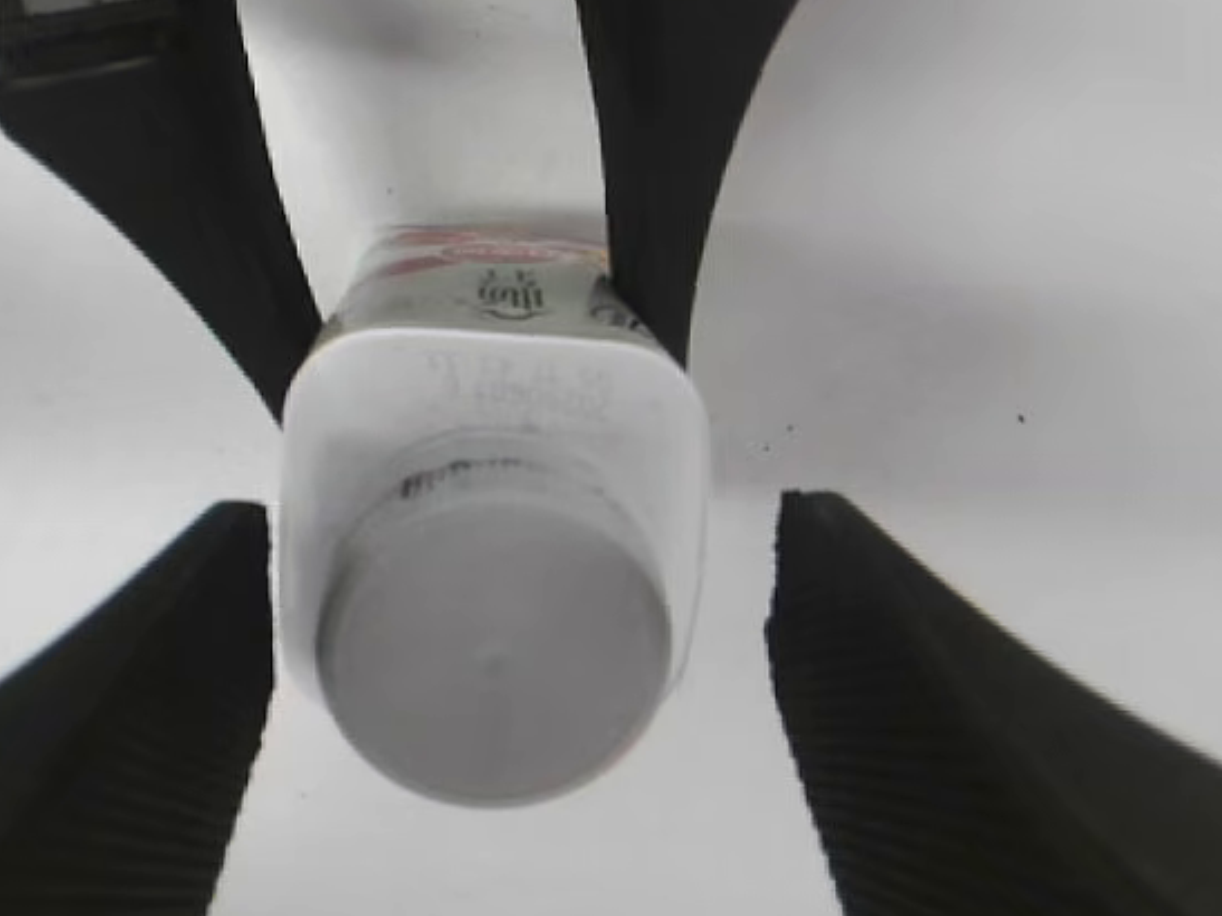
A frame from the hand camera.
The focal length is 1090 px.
How far away does the cap sit from the point where this was shot?
1. 7.9 centimetres 2. 11.4 centimetres
2.
The cap: how wide?
1. 5.7 centimetres 2. 9.0 centimetres 3. 3.6 centimetres
3.
